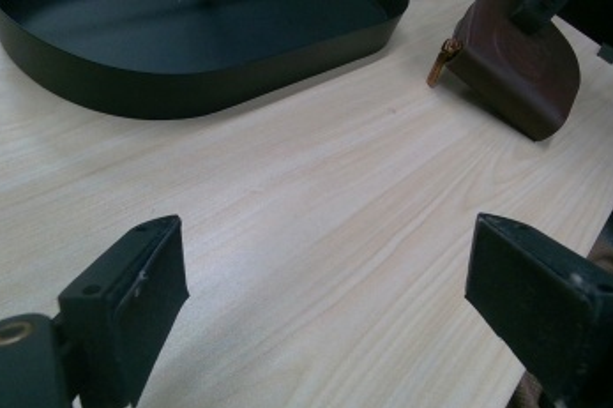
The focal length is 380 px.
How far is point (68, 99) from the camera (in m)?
0.185
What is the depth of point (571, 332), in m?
0.065
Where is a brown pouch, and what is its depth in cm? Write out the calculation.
Pixel: (516, 66)
Opposite edges: (454, 31), (574, 95)
Span in pixels = √((574 − 454)² + (95 − 31)²) = 136 px
True span ≈ 10.8 cm
Distance = focal length × true span / span in pixels = 380 × 10.8 / 136 = 30.2 cm
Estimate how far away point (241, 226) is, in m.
0.175
